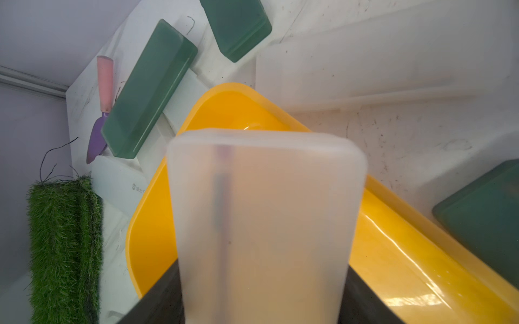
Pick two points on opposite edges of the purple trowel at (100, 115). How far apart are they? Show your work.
Actual span ≈ 19.2 cm
Opposite edges: (96, 155), (107, 57)
Span in pixels = √((107 - 96)² + (155 - 57)²) = 99 px
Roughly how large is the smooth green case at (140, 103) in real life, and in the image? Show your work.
Actual span ≈ 19.3 cm
Opposite edges: (113, 153), (180, 33)
Span in pixels = √((180 - 113)² + (153 - 33)²) = 137 px
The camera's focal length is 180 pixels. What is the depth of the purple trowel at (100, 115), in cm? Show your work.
Distance from the camera = focal length × actual span / span in pixels = 180 × 19.2 / 99 = 34.9 cm
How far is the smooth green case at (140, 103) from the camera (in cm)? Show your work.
Distance from the camera = focal length × actual span / span in pixels = 180 × 19.3 / 137 = 25.4 cm
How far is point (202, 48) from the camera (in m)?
0.284
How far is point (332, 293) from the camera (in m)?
0.067
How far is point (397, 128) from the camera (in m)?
0.168
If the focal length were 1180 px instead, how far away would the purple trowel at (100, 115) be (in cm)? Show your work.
Distance from the camera = focal length × actual span / span in pixels = 1180 × 19.2 / 99 = 228.8 cm
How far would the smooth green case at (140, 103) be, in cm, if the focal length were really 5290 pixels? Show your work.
Distance from the camera = focal length × actual span / span in pixels = 5290 × 19.3 / 137 = 745.2 cm
